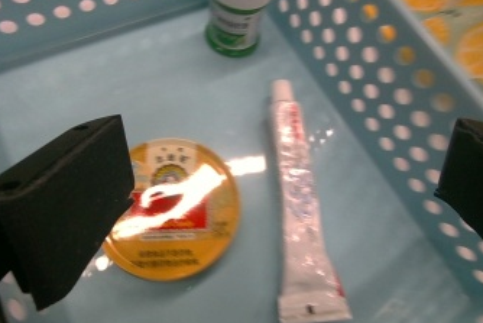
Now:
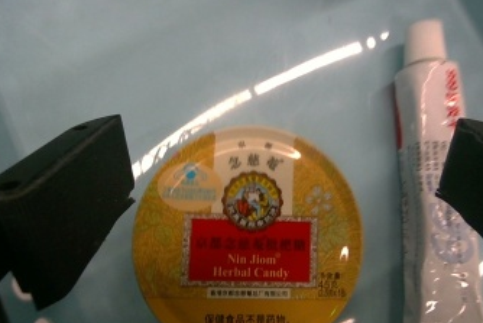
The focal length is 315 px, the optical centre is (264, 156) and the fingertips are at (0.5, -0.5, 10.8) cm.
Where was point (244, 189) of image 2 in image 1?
[165, 174]
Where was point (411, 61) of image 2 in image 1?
[271, 102]
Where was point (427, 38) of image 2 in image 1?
[280, 89]
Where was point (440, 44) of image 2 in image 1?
[288, 92]
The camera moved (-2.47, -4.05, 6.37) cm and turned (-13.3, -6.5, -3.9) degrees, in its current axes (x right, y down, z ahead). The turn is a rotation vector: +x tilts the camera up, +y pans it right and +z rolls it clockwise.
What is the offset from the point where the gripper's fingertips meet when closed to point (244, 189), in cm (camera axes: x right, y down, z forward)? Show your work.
Match in image 1: (165, 174)
Lens distortion: small
With the camera's turn undone = (165, 174) rotated by (13.3, 6.5, 3.9) degrees = (203, 95)
Disparity in y = 95 - 189 = -94 px
Pixels from centre = 95 - 156 = -61 px
Depth = (focal length × move down - pixels from centre × move ahead) / disparity = (315 × (-4.05) - (-61) × 6.37) / (-94) = (-1275.75 - (-388.57)) / (-94) = -887.18 / (-94) = 9.4 cm
Right of the camera = (x - centre x) × depth / focal length = (244 - 264) × 9.4 / 315 = -0.6 cm
Down from the camera = (y - centre y) × depth / focal length = (189 - 156) × 9.4 / 315 = 1.0 cm
Offset = (right, down, depth) - fingertips = (-0.6, 1.0, 9.4) - (0.5, -0.5, 10.8) = (-1.1, 1.5, -1.4) cm
Between the fingers? yes
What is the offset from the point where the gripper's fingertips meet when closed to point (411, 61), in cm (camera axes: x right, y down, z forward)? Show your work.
Match in image 1: (271, 102)
Lens distortion: small
With the camera's turn undone = (271, 102) rotated by (13.3, 6.5, 3.9) degrees = (316, 23)
Disparity in x = 316 - 411 = -95 px
Pixels from centre = 316 - 264 = 52 px
Depth = (focal length × move right - pixels from centre × move ahead) / disparity = (315 × (-2.47) - 52 × 6.37) / (-95) = (-778.05 - 331.24) / (-95) = -1109.29 / (-95) = 11.7 cm
Right of the camera = (x - centre x) × depth / focal length = (411 - 264) × 11.7 / 315 = 5.5 cm
Down from the camera = (y - centre y) × depth / focal length = (61 - 156) × 11.7 / 315 = -3.5 cm
Offset = (right, down, depth) - fingertips = (5.5, -3.5, 11.7) - (0.5, -0.5, 10.8) = (5.0, -3.0, 0.9) cm
Between the fingers? no
